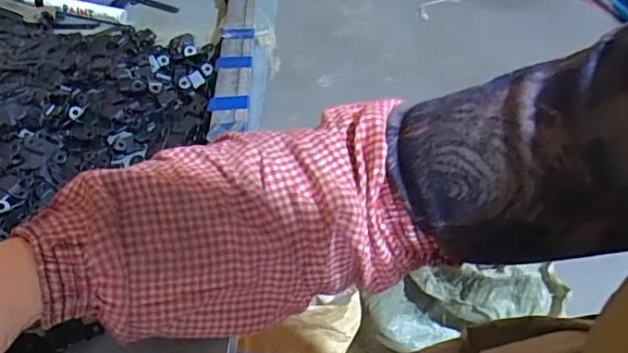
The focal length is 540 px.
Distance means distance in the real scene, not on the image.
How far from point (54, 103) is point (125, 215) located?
0.740 feet

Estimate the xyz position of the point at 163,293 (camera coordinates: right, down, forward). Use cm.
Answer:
(-8.2, 6.3, 27.8)

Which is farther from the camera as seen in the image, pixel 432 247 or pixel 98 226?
pixel 432 247

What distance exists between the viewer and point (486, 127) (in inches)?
11.79

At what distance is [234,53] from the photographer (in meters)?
0.49

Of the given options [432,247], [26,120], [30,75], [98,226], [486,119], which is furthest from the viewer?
[30,75]

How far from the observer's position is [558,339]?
1.579 ft

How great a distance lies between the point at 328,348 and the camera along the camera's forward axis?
34.89 inches

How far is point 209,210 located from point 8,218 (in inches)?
6.65

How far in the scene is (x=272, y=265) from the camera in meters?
0.30

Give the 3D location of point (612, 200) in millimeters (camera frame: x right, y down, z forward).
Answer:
(133, 12, 270)

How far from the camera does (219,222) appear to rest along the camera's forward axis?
0.29 meters

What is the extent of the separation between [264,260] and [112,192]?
0.09 metres

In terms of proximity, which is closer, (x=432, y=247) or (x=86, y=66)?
(x=432, y=247)

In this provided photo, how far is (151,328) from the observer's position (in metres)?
0.28

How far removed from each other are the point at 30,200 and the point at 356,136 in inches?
9.24

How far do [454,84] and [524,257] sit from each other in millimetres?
1772

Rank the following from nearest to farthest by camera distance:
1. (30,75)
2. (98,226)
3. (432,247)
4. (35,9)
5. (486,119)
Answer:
(98,226)
(486,119)
(432,247)
(30,75)
(35,9)

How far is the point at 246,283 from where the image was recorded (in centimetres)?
29.8

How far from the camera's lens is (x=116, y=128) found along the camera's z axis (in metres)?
0.43

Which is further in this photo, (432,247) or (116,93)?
(116,93)

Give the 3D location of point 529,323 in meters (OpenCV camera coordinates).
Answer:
(0.188, 0.133, 0.510)

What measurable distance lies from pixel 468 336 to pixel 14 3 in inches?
23.13
